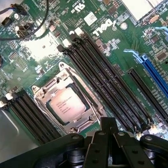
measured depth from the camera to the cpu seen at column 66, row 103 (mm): 217
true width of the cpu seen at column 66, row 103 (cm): 4.6
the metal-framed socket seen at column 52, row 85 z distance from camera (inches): 8.6
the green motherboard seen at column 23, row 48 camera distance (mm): 220
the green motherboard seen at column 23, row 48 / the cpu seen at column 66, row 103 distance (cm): 9.7
